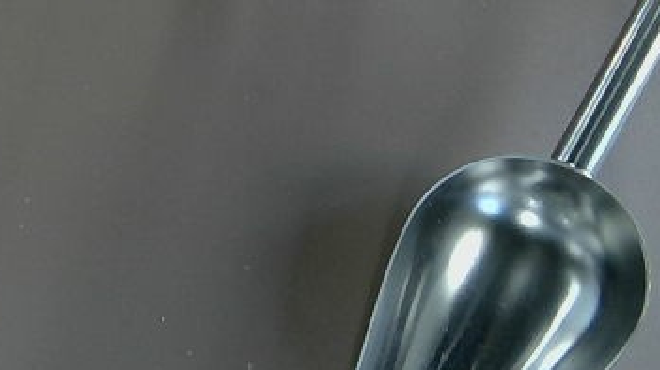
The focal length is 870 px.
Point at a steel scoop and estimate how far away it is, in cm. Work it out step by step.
Pixel: (497, 322)
Edge pixels: (458, 171), (648, 282)
Size in the image = sqrt((648 - 458)^2 + (282 - 171)^2) = 220 px
Physical size: about 8.2 cm
Distance from the camera = focal length * physical size / size in the image = 870 * 8.2 / 220 = 32.4 cm
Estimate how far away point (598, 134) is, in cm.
34.1
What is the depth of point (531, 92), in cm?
39.4
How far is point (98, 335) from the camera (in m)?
0.383
